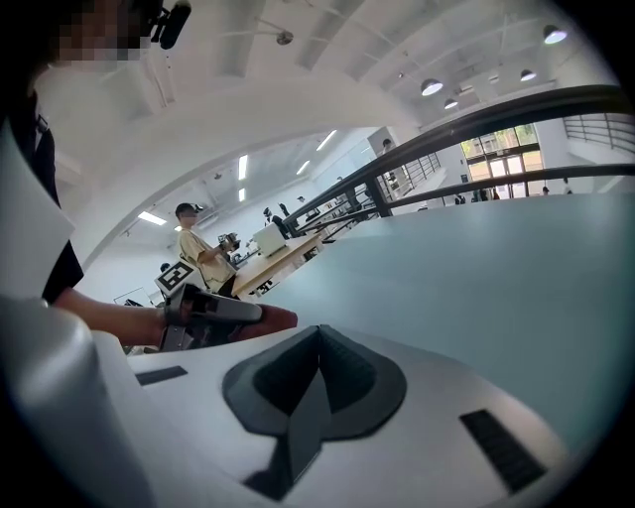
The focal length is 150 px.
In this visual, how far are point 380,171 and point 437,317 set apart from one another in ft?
2.248

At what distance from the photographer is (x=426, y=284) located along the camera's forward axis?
0.225 m

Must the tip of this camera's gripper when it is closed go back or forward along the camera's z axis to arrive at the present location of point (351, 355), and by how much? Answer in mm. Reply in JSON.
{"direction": "back", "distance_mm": 36}

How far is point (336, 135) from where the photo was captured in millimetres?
4606

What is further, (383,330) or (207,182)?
(207,182)

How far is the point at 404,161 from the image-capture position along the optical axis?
0.527 meters

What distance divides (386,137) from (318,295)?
5.825m

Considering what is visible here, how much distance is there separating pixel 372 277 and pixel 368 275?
15mm

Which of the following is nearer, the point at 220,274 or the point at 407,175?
the point at 220,274

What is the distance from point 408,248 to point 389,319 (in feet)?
0.723

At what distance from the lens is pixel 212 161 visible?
1.546 metres

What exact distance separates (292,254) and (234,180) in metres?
4.731

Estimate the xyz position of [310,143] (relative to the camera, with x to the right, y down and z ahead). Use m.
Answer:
(-0.320, -3.764, 4.534)

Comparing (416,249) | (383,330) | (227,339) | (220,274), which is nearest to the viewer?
(227,339)

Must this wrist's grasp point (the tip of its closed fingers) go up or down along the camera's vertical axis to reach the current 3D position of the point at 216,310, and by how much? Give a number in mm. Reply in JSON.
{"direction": "down", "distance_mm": 27}

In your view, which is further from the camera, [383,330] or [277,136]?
[277,136]

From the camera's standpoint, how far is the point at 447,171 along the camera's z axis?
15.337ft

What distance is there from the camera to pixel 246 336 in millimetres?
168

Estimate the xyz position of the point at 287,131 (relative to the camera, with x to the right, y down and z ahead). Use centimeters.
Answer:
(-51.2, -192.0, 198.5)

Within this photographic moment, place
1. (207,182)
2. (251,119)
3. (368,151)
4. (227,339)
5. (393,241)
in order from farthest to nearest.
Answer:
(368,151) → (207,182) → (251,119) → (393,241) → (227,339)

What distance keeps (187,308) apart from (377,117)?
203.09 inches

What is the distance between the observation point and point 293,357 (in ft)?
0.252

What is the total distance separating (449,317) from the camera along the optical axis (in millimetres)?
149

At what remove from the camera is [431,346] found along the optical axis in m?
0.134

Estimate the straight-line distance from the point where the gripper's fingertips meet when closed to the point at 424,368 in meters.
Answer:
0.142

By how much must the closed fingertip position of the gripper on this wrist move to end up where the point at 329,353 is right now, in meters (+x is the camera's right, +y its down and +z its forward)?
(0.014, 0.015, -0.018)

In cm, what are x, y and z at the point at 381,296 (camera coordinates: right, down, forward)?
(11.7, 8.4, 26.2)
